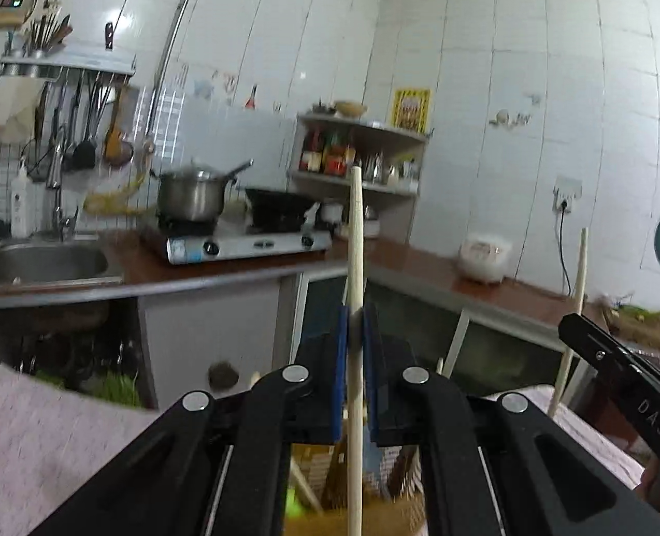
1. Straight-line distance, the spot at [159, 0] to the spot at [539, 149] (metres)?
It comes to 1.939 metres.
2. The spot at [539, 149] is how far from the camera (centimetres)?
About 128.1 centimetres.
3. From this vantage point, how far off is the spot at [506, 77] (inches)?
The depth is 51.6 inches.
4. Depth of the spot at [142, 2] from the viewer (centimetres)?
The depth is 79.6 centimetres.
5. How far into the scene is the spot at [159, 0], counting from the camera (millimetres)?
About 841 millimetres.
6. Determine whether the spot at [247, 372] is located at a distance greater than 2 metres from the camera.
No.
